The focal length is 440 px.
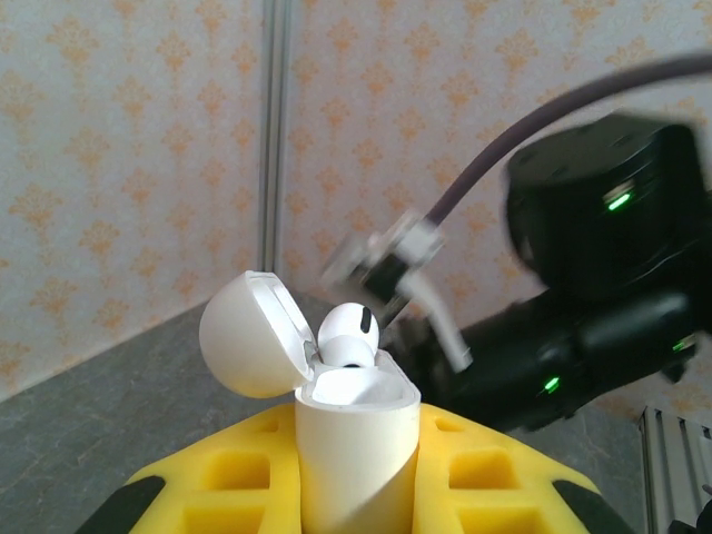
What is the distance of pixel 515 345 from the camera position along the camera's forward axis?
205mm

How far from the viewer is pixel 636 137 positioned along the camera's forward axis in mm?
166

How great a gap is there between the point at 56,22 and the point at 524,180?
22.18 inches

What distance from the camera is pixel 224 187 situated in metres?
0.788

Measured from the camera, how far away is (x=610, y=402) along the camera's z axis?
0.680 m

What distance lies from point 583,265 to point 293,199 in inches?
29.11

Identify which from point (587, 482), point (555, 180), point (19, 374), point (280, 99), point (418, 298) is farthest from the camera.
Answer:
point (280, 99)

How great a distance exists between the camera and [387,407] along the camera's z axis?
66 mm

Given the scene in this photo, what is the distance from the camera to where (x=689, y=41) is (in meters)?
0.512

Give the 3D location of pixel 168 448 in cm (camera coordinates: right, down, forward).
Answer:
(-20.7, 20.6, 49.5)

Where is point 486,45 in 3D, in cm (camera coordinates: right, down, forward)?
(19.3, -31.7, 61.7)

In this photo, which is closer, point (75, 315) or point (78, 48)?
point (78, 48)

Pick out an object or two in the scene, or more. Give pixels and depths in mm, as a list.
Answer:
- lid (250, 335): 64 mm
- open white case (356, 446): 64 mm

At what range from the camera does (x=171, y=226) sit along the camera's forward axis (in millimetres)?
714

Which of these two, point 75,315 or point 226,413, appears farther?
point 75,315

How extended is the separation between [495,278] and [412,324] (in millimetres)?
509

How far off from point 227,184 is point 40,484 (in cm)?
52.1

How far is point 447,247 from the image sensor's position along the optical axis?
74.1 centimetres
